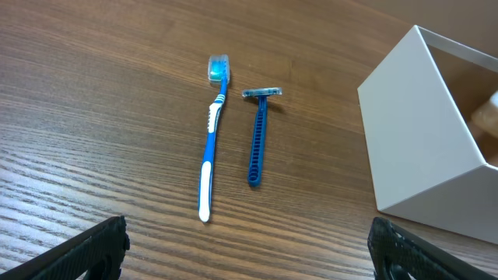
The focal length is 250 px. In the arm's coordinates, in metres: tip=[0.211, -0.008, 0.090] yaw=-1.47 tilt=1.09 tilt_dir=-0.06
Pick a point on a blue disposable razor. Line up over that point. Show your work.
Blue disposable razor: at (260, 92)
Going straight down, the gripper lands at: (204, 269)
Gap right in the image ≈ 0.040 m
Gap up in the image ≈ 0.175 m
Image right, in the arm's axes = (cos(yaw), sin(yaw)) = (cos(-1.47), sin(-1.47)) = (0.101, -0.995)
Image up, in the arm's axes = (-sin(yaw), cos(yaw)) = (0.995, 0.101)
Move = gap right × image right + gap up × image up = 0.040 × (0.101, -0.995) + 0.175 × (0.995, 0.101) = (0.178, -0.022) m
Goal = tip + move = (0.211, -0.008) + (0.178, -0.022) = (0.389, -0.030) m
Length of the move = √(0.178² + (-0.022)²) = 0.179 m
Lined up before moving (within 0.02 m)? 0.179 ≥ 0.02, so no
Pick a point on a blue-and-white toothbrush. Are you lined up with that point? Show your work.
Blue-and-white toothbrush: at (219, 68)
Going straight down, the gripper lands at: (204, 269)
Gap right in the image ≈ -0.008 m (measured parallel to the ground, though from here the point appears right of the landing spot)
Gap up in the image ≈ 0.200 m
Image right, in the arm's axes = (cos(yaw), sin(yaw)) = (cos(-1.47), sin(-1.47)) = (0.101, -0.995)
Image up, in the arm's axes = (-sin(yaw), cos(yaw)) = (0.995, 0.101)
Move = gap right × image right + gap up × image up = -0.008 × (0.101, -0.995) + 0.200 × (0.995, 0.101) = (0.198, 0.028) m
Goal = tip + move = (0.211, -0.008) + (0.198, 0.028) = (0.409, 0.020) m
Length of the move = √(0.198² + 0.028²) = 0.200 m
Lined up (within 0.02 m)? 0.200 ≥ 0.02, so no
